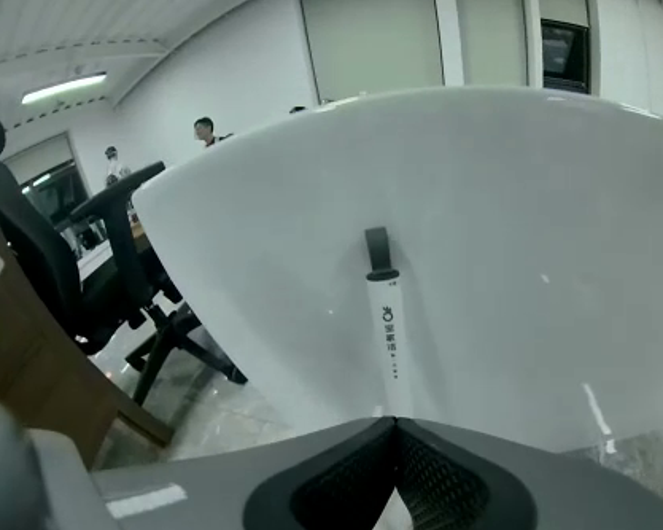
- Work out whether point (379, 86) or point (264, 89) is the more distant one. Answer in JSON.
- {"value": "point (264, 89)"}
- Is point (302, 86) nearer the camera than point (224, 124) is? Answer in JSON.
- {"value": true}
